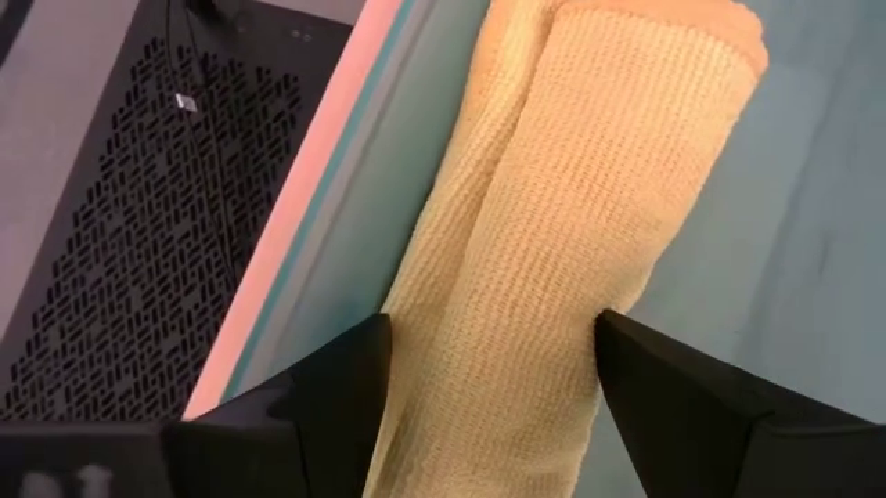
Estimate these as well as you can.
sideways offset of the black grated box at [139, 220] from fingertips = left by 282 mm
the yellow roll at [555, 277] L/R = right
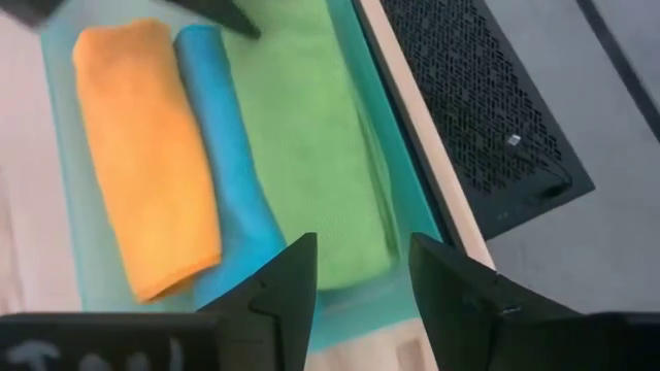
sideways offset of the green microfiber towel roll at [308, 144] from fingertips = left by 25 mm
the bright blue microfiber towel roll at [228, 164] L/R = left
